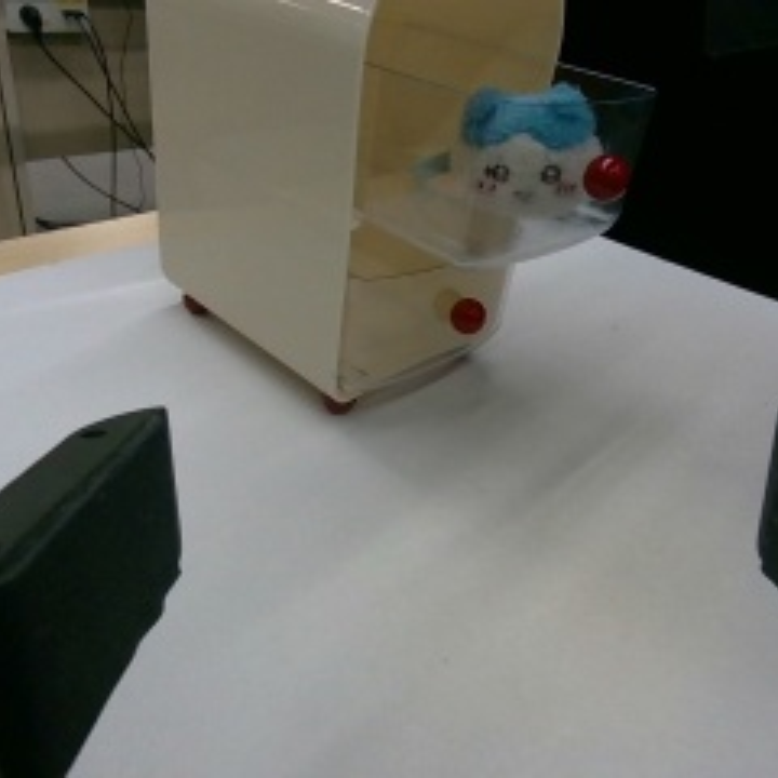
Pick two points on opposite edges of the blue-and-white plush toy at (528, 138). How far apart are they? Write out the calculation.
Actual size: about 4.1 cm
Edge pixels: (528, 95), (528, 215)
Size in pixels = 215 - 95 = 120 px
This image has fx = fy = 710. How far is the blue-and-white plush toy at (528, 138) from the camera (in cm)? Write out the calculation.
Depth = focal length * actual size / size in pixels = 710 * 4.1 / 120 = 24.3 cm
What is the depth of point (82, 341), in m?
0.380
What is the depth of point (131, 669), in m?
0.225
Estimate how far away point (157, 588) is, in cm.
8.5
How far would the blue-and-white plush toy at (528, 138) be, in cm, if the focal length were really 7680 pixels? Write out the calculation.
Depth = focal length * actual size / size in pixels = 7680 * 4.1 / 120 = 262.4 cm
